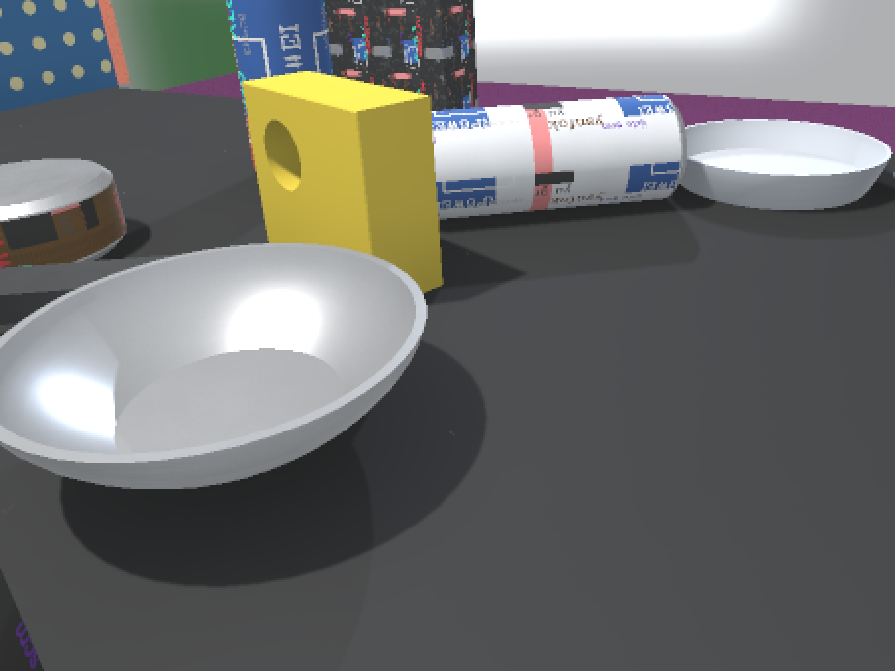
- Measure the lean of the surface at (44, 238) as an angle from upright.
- 0 degrees
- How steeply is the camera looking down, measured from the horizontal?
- 30 degrees
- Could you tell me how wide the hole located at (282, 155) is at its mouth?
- 1.2 inches
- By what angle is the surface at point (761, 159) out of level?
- 0 degrees
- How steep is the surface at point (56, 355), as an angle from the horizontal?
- 51 degrees
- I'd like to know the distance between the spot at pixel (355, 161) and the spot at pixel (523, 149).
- 4.2 inches
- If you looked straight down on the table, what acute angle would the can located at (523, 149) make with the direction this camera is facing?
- 85 degrees
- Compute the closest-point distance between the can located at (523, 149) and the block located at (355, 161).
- 1.1 inches
